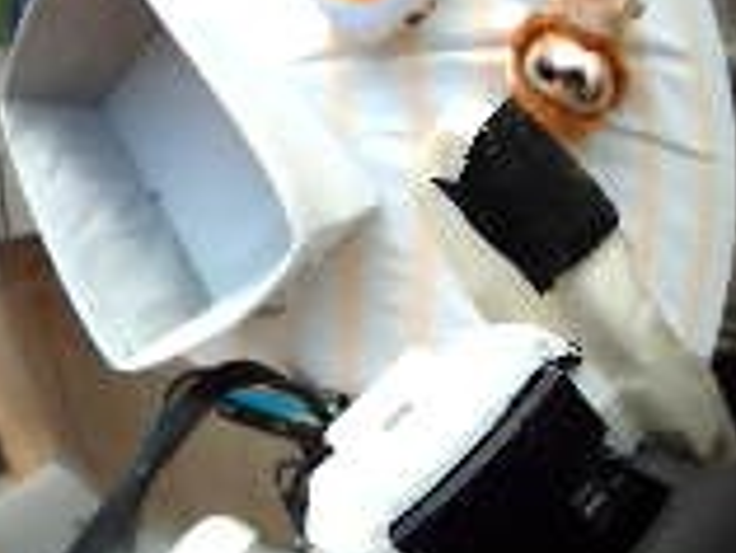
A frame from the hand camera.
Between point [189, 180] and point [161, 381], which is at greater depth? Point [161, 381]
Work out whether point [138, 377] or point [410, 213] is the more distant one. Point [138, 377]
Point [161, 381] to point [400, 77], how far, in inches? 73.9 in
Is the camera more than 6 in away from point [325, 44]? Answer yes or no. Yes
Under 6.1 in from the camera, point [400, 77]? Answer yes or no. No
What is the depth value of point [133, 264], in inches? 11.9 in
